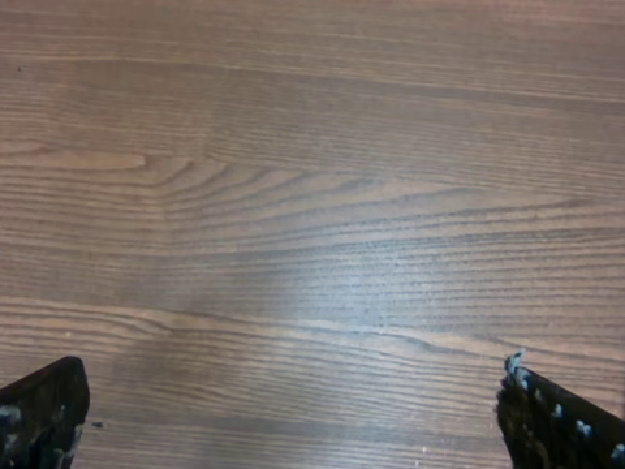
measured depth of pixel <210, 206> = 33.9 centimeters
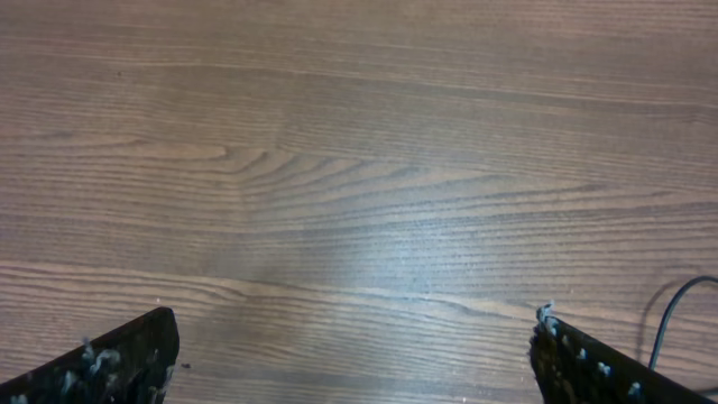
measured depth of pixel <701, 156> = 37.7 centimeters
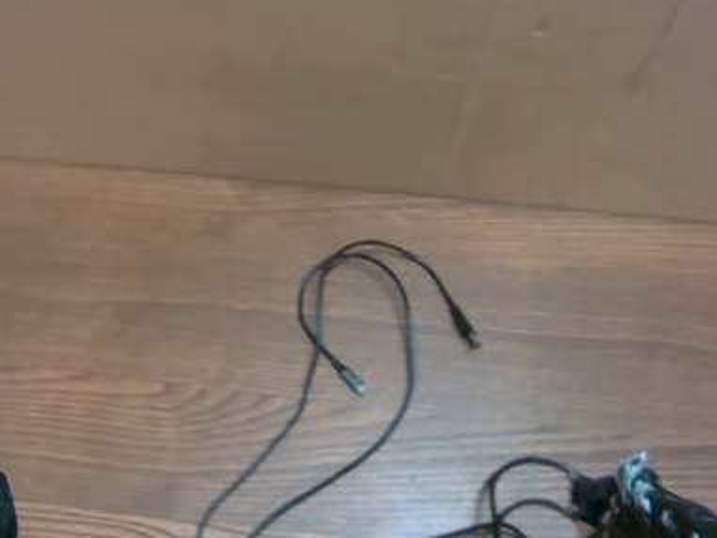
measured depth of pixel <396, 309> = 63.6 centimeters
